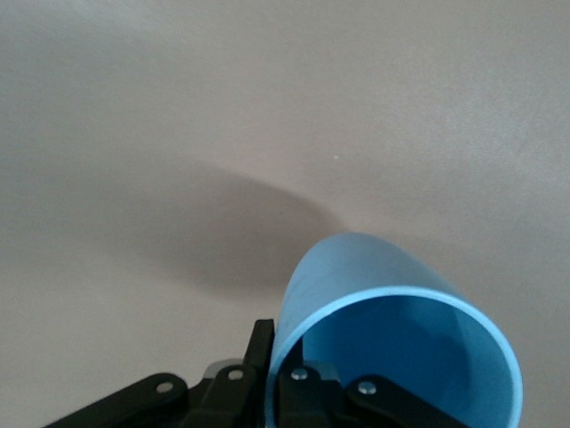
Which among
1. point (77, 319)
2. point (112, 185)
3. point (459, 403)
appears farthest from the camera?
point (77, 319)

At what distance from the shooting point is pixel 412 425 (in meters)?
0.096

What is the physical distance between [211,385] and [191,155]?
0.141 meters

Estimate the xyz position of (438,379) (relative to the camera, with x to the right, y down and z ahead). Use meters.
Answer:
(0.061, 0.066, 0.160)

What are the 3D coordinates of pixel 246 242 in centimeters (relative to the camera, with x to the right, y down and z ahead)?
(-2.2, 1.7, 24.3)

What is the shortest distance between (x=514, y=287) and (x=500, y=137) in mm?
96

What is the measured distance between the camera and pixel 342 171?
0.757 feet

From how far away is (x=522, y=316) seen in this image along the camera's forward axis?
25.4 cm

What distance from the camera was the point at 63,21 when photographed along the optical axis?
0.691ft

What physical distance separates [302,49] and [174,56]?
0.068 meters

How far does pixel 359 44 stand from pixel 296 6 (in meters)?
0.039

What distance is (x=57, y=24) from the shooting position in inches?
8.30

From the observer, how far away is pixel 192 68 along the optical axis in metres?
0.216

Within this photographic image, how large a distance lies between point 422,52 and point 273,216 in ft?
0.400

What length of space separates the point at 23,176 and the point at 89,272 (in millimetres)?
65

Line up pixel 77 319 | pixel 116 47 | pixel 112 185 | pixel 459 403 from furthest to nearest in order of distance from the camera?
pixel 77 319 > pixel 112 185 > pixel 116 47 > pixel 459 403

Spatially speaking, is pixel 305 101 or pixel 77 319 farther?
pixel 77 319

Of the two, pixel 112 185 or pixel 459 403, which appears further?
pixel 112 185

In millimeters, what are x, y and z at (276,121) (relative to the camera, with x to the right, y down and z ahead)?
(-5, -51, 223)

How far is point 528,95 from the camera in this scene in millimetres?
218

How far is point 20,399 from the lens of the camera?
0.272m

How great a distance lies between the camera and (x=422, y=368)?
17.0cm

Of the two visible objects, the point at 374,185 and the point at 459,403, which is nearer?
the point at 459,403
